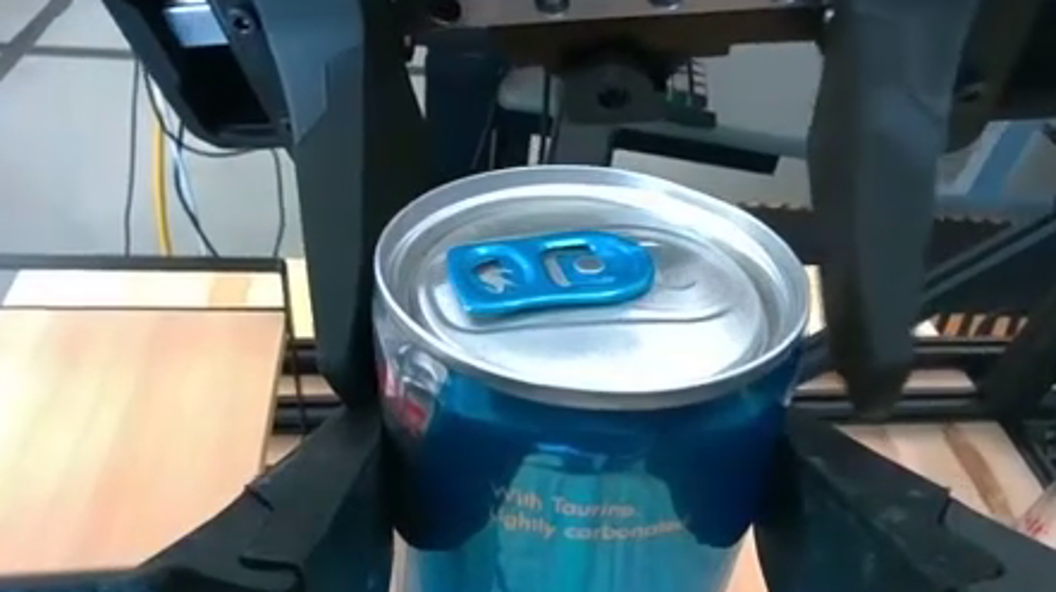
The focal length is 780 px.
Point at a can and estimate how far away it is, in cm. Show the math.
Location: (591, 306)
Opposite edges: (390, 445), (777, 445)
Span in the image = 777 − 390 = 387 px
Actual span ≈ 4.4 cm
Depth = focal length × actual span ÷ span in the image = 780 × 4.4 ÷ 387 = 8.9 cm
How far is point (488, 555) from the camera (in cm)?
8.6
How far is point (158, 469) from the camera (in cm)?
33.2
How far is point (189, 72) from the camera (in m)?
0.152
